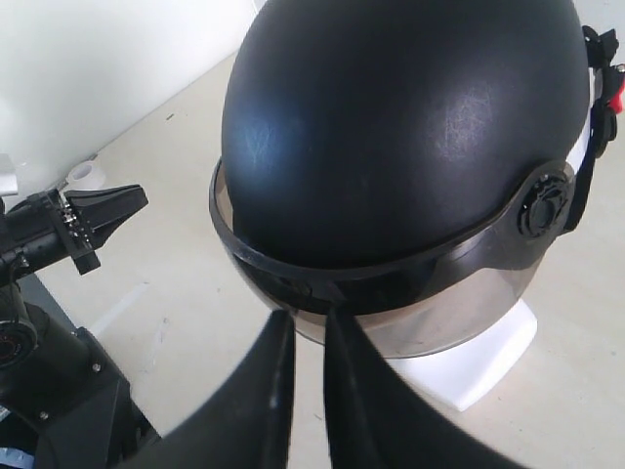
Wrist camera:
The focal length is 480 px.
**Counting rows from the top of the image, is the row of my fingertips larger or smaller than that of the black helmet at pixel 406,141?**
larger

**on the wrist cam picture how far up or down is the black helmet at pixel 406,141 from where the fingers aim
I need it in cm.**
2.5 up

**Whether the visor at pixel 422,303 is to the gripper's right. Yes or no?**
yes

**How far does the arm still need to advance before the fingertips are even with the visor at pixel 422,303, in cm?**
11.0

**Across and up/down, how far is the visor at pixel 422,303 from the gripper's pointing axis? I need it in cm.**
5.8 right / 5.6 down

